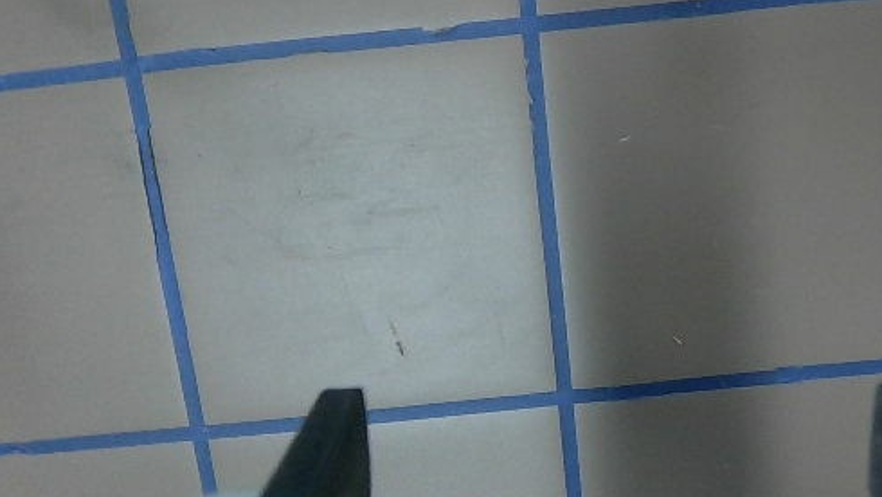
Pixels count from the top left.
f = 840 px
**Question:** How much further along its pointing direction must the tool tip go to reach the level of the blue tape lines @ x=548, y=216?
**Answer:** 14.2 inches

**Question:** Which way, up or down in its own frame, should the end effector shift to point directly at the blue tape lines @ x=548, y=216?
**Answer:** down

